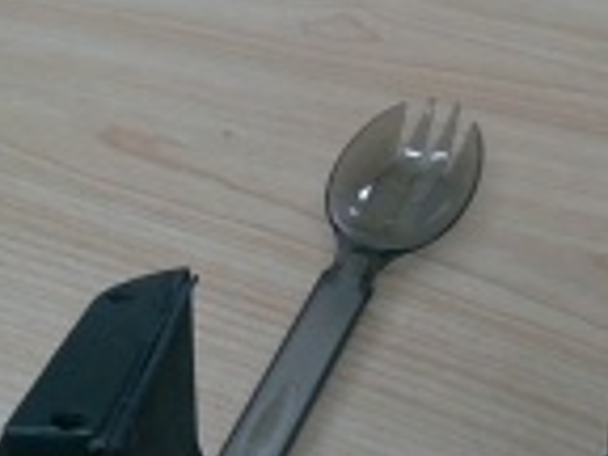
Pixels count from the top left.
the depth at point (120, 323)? ~0.090 metres.
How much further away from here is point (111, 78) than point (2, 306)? ~0.046 metres.
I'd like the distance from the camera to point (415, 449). ~0.162 metres.
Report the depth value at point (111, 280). ~0.191 metres.
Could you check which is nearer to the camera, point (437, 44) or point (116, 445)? Point (116, 445).
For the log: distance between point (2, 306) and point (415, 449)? ~0.088 metres.
